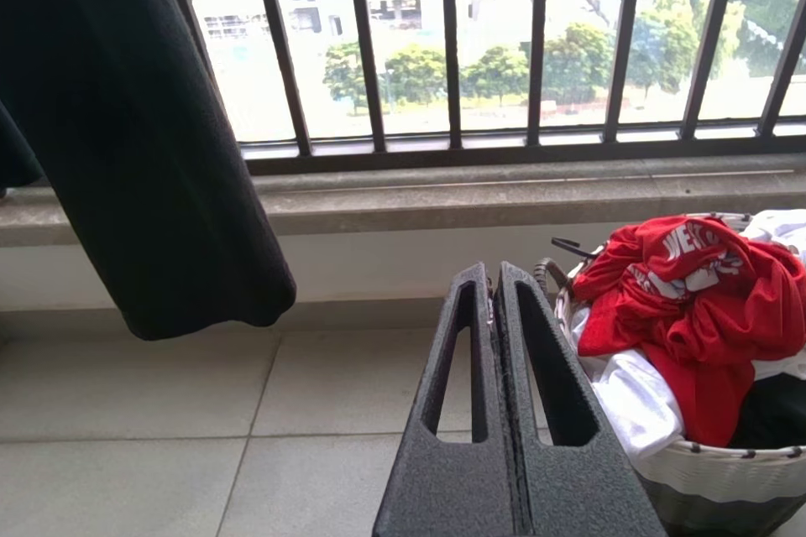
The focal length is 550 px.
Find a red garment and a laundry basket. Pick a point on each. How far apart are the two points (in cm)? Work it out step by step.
Red garment: pixel (701, 295), depth ≈ 50.6 cm
Laundry basket: pixel (728, 492), depth ≈ 52.4 cm
Offset across the image ≈ 19.4 cm
Depth offset = 52.4 - 50.6 = 1.8 cm
Distance = √(offset across the image² + depth offset²) = √(19.4² + 1.8²) = 19.5 cm
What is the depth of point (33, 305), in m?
1.056
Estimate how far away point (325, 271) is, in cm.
96.7
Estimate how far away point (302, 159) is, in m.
0.903
